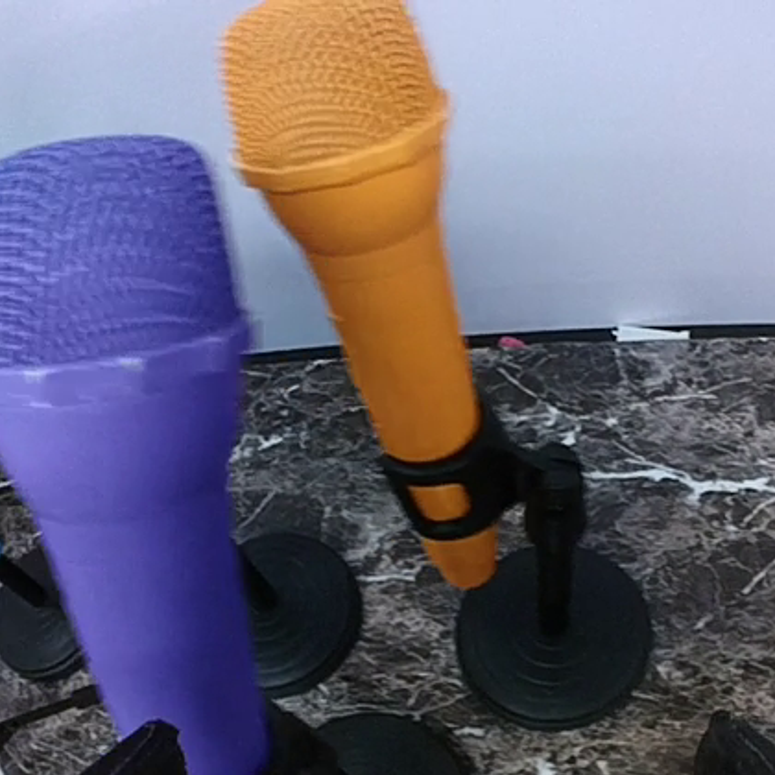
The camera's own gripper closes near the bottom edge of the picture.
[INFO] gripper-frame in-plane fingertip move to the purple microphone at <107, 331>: 4.4 centimeters left and 6.8 centimeters up
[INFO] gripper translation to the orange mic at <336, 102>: 2.0 centimeters left, 9.9 centimeters up and 5.9 centimeters forward
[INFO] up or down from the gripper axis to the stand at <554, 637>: down
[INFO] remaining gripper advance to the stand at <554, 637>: 19.0 centimeters
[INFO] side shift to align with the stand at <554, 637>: 6.1 centimeters right
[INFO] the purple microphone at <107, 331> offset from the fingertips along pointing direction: 1.2 centimeters
